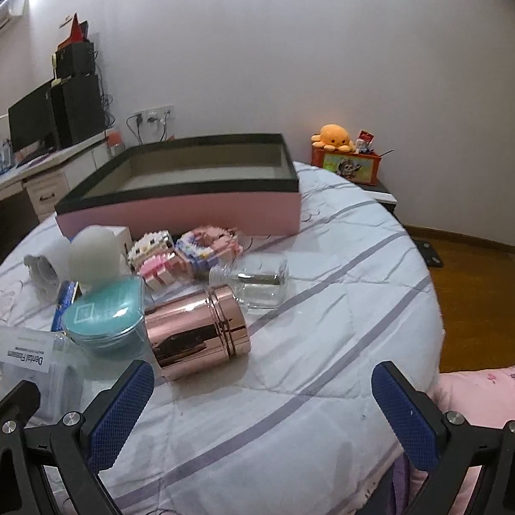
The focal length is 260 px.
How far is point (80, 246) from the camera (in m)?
0.155
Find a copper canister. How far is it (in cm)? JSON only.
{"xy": [194, 332], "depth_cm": 13.2}
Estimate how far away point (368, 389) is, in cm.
13.9
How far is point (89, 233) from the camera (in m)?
0.160
